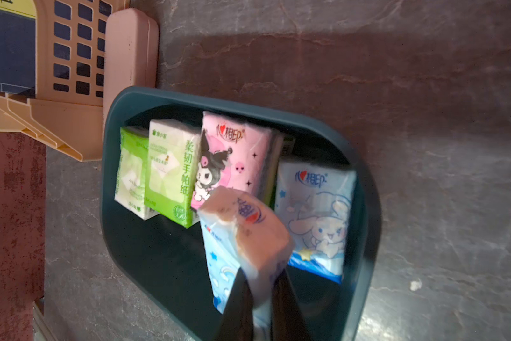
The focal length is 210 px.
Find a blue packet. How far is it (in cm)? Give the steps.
Pixel: (314, 193)
Edges: (302, 269), (318, 164)
Span in pixels = sqrt((318 - 302)^2 + (269 - 164)^2) = 106 px
Actual span ≈ 7.0 cm
Distance = focal length * actual span / span in pixels = 210 * 7.0 / 106 = 13.9 cm
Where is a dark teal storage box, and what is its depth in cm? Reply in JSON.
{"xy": [157, 252], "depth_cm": 22.4}
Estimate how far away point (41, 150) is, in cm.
50.6
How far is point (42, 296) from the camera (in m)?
0.561
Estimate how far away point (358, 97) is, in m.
0.158
